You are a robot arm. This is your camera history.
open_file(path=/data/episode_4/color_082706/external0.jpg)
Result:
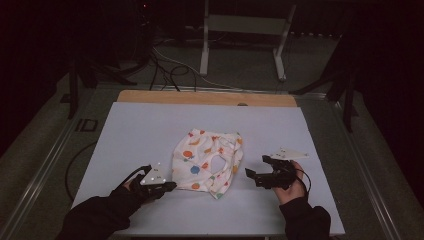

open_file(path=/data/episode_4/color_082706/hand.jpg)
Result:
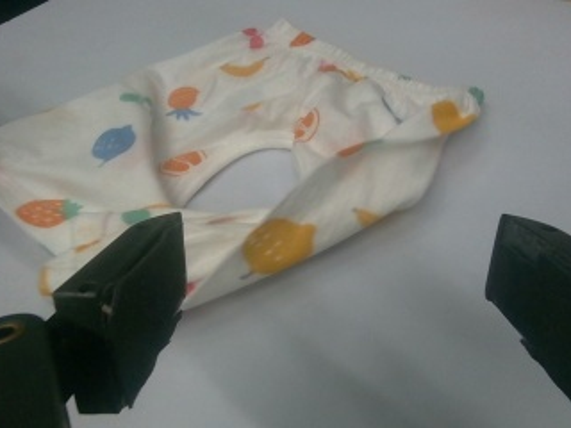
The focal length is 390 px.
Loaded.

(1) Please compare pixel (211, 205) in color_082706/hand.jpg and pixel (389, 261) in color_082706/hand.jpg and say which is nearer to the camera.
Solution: Pixel (389, 261) in color_082706/hand.jpg
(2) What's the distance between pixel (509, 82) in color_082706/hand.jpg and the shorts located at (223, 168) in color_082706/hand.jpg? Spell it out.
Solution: Twenty centimetres
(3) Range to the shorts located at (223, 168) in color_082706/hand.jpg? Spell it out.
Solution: Twenty-five centimetres
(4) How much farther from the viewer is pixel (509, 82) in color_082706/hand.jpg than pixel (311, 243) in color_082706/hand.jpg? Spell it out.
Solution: Seven centimetres
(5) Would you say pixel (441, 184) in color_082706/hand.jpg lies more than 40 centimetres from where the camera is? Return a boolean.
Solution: False
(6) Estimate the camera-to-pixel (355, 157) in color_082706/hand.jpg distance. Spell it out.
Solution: Nineteen centimetres
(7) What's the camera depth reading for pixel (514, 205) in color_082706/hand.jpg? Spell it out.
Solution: Twenty centimetres
